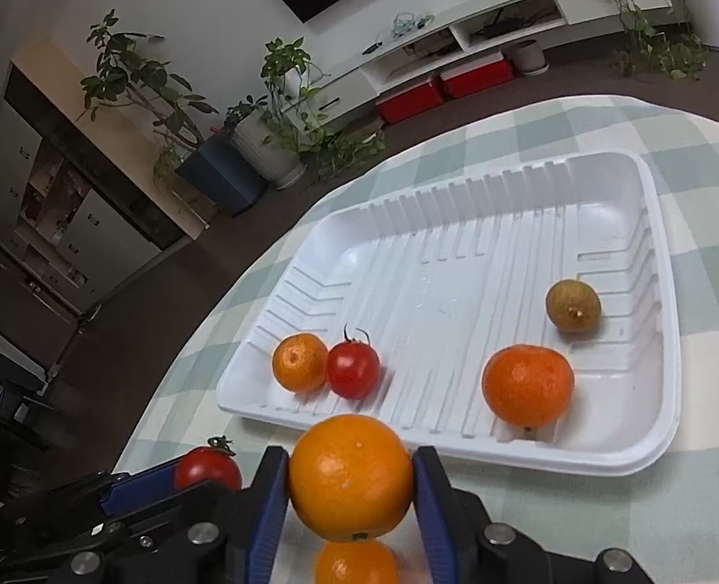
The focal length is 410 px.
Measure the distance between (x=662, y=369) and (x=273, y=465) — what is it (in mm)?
132

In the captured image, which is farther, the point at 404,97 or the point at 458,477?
the point at 404,97

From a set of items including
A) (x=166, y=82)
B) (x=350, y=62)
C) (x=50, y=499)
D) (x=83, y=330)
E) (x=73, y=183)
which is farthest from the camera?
(x=83, y=330)

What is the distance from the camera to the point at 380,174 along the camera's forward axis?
46.0 centimetres

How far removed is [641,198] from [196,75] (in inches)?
110.82

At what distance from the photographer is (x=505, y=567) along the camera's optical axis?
0.188 feet

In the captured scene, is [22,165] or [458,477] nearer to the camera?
[458,477]

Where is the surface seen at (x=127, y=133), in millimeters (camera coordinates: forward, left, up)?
(2627, 1764, 1306)

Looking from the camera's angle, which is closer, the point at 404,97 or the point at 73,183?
the point at 404,97

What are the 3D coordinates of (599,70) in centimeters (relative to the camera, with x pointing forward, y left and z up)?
(145.1, -109.9, 108.1)

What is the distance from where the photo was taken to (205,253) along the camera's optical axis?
266.1 centimetres

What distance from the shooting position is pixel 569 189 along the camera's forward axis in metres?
0.23

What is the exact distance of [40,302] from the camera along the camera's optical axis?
13.476ft

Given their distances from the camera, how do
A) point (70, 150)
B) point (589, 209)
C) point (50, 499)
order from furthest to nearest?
point (70, 150)
point (589, 209)
point (50, 499)

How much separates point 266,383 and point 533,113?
1.182ft

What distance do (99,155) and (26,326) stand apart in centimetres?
275.4

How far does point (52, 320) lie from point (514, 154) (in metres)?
5.60

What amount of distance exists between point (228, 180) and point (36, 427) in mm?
3209

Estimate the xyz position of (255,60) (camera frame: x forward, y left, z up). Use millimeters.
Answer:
(2156, 609, 1444)

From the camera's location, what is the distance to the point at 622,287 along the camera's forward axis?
0.577 ft

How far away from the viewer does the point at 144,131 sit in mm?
2684

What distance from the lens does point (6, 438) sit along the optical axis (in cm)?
239.4

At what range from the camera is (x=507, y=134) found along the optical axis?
14.07 inches
